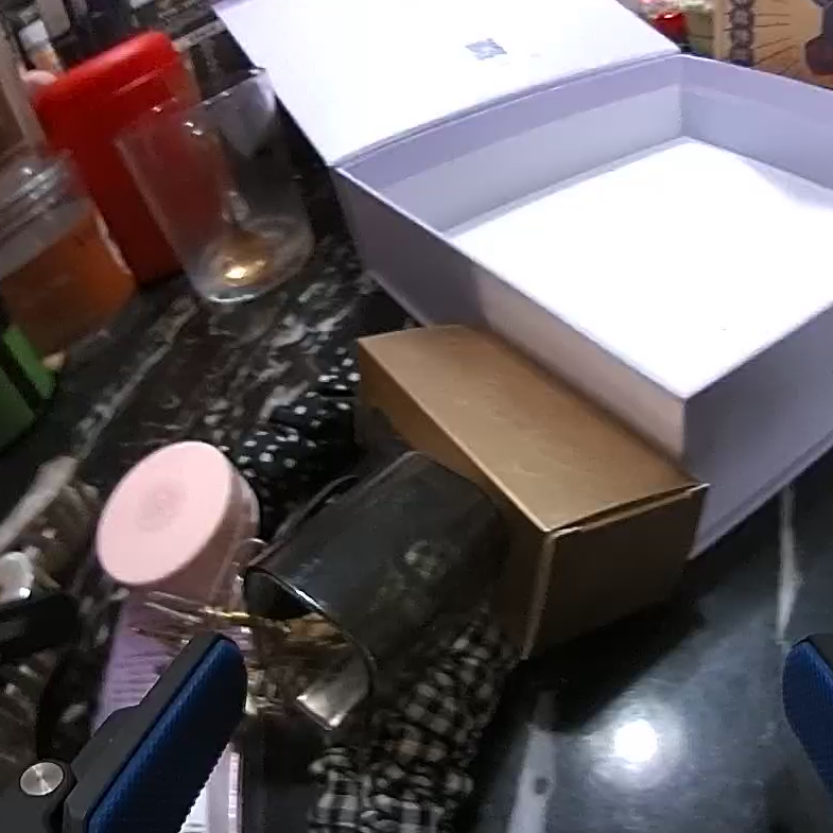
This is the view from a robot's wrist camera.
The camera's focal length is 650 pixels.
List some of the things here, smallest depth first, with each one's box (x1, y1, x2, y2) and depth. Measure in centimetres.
1. brown cardboard box: [359, 326, 705, 654], 12.5 cm
2. clear plastic cup: [117, 72, 313, 305], 26.8 cm
3. red plastic container: [33, 32, 199, 284], 27.9 cm

